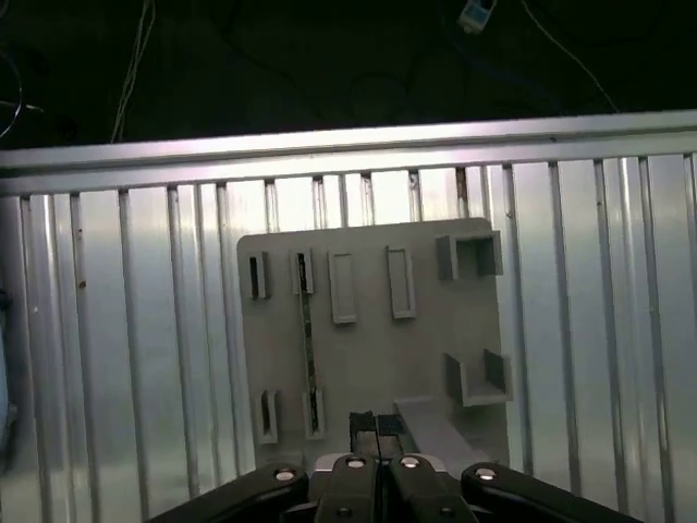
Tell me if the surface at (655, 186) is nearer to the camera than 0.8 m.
yes
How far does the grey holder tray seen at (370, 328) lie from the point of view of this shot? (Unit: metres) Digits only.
0.346
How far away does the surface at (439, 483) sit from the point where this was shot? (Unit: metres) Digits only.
0.103
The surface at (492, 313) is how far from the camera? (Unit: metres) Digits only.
0.351
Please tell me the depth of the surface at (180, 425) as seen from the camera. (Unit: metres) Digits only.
0.349
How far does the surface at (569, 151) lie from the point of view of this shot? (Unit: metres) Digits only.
0.360
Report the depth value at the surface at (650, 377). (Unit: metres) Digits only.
0.361
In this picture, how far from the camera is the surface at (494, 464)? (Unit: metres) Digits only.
0.115
